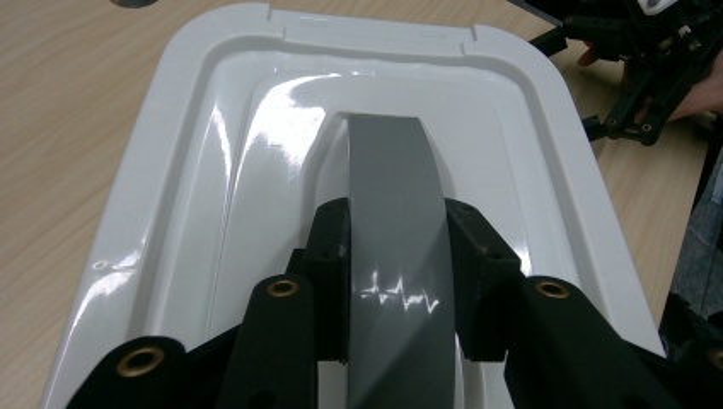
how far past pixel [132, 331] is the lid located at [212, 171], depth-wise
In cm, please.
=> 3.5
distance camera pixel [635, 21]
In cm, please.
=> 27.3
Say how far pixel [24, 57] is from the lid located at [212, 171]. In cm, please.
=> 30.8
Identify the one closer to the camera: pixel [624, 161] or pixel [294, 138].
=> pixel [294, 138]
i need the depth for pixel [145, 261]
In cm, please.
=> 9.4
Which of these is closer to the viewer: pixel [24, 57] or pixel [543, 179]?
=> pixel [543, 179]
